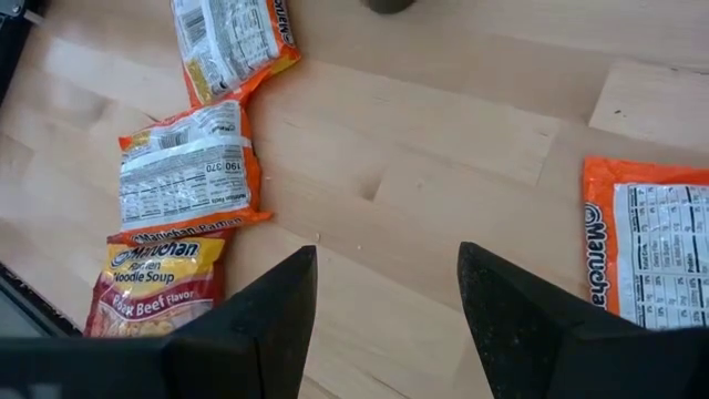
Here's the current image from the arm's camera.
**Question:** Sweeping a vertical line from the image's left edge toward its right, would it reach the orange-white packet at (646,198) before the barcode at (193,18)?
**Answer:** No

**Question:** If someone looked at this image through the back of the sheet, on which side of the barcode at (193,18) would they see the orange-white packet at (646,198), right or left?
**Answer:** Left

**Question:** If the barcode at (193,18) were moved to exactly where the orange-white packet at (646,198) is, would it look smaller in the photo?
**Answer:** No

